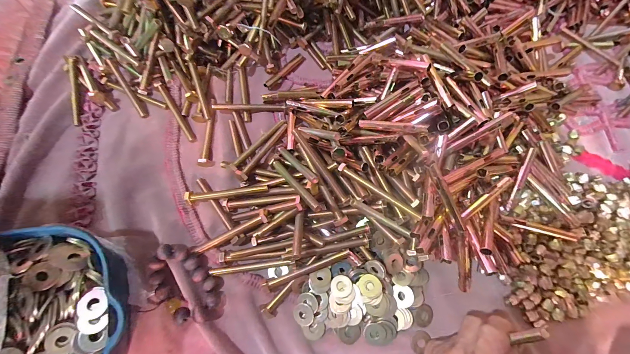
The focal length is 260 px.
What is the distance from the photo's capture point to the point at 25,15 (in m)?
0.424

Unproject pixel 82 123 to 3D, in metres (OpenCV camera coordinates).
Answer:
(-0.323, -0.075, 0.369)

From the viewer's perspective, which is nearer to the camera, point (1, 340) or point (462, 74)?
point (1, 340)

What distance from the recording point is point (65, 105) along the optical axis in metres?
0.370

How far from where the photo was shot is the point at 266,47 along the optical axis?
0.396 meters

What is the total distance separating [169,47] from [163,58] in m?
0.040

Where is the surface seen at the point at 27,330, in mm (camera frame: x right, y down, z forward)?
(-258, 138, 238)

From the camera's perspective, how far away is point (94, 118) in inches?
14.71

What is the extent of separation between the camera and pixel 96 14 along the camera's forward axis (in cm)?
40.9

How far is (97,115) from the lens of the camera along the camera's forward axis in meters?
0.376

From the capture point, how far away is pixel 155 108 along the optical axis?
0.380 metres

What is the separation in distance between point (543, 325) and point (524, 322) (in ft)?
0.063

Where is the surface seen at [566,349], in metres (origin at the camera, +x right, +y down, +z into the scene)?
(0.287, 0.197, 0.302)

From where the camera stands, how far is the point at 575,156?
1.242 feet

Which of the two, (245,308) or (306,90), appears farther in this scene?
(306,90)

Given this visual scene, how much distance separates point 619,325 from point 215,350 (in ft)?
1.534

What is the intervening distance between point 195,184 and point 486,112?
383 mm

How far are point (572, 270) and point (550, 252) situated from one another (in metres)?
0.029

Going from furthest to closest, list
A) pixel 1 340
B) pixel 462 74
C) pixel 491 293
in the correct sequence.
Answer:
1. pixel 462 74
2. pixel 491 293
3. pixel 1 340

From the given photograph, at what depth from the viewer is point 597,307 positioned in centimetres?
31.5

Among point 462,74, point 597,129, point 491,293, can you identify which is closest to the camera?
point 491,293

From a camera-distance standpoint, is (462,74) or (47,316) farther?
(462,74)

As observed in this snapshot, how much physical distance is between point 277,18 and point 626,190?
1.759 ft
